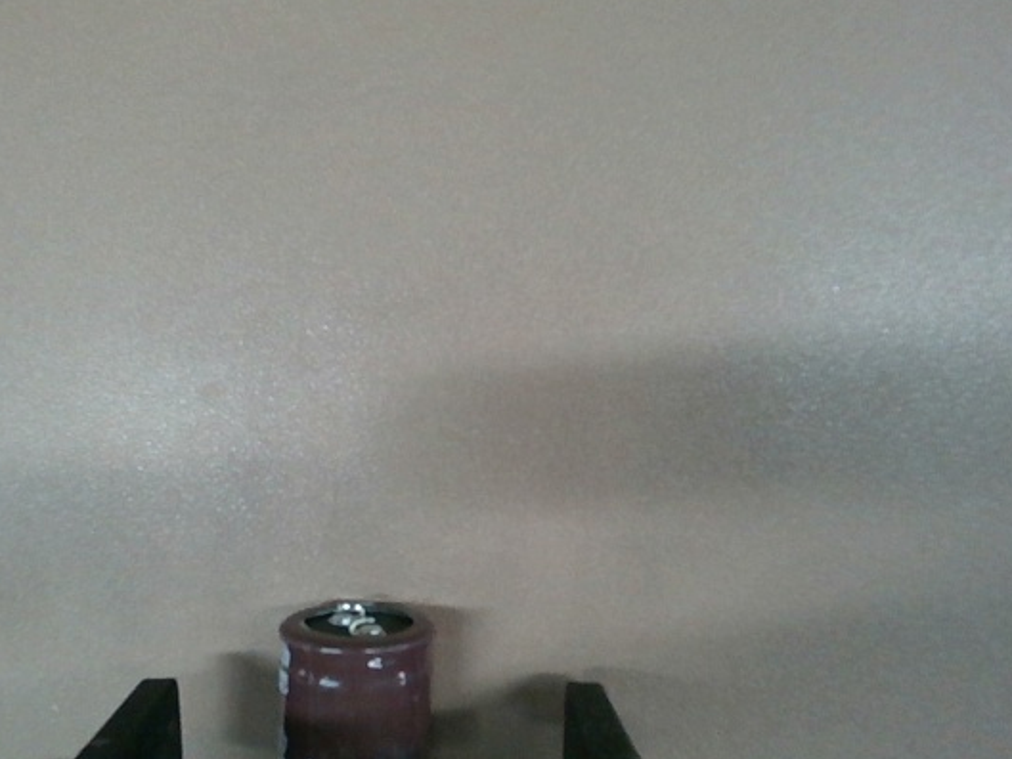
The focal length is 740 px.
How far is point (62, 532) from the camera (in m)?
0.169
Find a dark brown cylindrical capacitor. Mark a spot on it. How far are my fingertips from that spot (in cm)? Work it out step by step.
Where the fingertips would meet: pixel (370, 730), depth ≈ 16.4 cm
Dark brown cylindrical capacitor: pixel (354, 670), depth ≈ 13.2 cm
Ahead = object depth - fingertip depth = 13.2 - 16.4 = -3.2 cm
Right of the fingertips ≈ -0.1 cm
Down from the fingertips ≈ -2.3 cm
Total distance = √(ahead² + right² + down²) = √((-3.2)² + (-0.1)² + (-2.3)²) = 3.9 cm
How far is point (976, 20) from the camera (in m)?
0.138
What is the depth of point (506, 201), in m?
0.152
